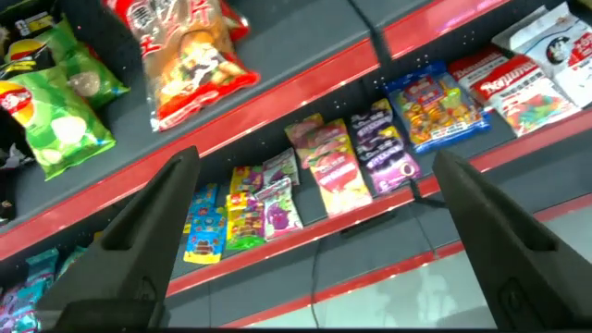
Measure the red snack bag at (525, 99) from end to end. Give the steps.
Real span ≈ 16.3 cm
Edge pixels: (496, 69), (548, 123)
Span in the image = √((548 - 496)² + (123 - 69)²) = 75 px
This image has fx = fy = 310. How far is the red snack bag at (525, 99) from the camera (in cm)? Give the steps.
Distance from the camera = focal length · real span / span in the image = 310 · 16.3 / 75 = 67.4 cm
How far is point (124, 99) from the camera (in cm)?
59.8
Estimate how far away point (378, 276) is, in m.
1.002
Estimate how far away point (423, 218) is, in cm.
102.0
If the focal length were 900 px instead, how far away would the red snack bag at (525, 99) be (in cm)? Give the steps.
Distance from the camera = focal length · real span / span in the image = 900 · 16.3 / 75 = 195.6 cm
